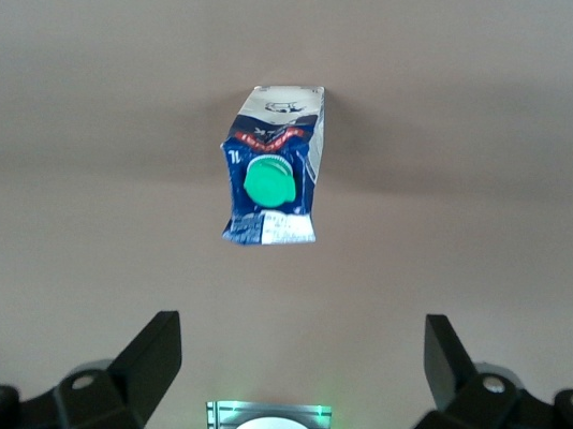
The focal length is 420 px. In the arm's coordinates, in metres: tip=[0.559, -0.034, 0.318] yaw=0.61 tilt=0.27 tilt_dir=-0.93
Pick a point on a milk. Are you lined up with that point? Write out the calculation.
Milk: pixel (275, 181)
Going straight down, the gripper lands at: (315, 184)
Gap right in the picture: about -0.025 m
Gap up in the picture: about 0.009 m
Picture right, in the arm's axes = (cos(yaw), sin(yaw)) = (cos(0.61), sin(0.61)) = (0.820, 0.573)
Picture up, in the arm's axes = (-sin(yaw), cos(yaw)) = (-0.573, 0.820)
Move = gap right * picture right + gap up * picture up = -0.025 * (0.820, 0.573) + 0.009 * (-0.573, 0.820) = (-0.026, -0.007) m
Target = tip + move = (0.559, -0.034) + (-0.026, -0.007) = (0.533, -0.041) m
Length of the move = sqrt((-0.026)^2 + (-0.007)^2) = 0.027 m
Lined up (within 0.02 m)? 0.027 >= 0.02, so no
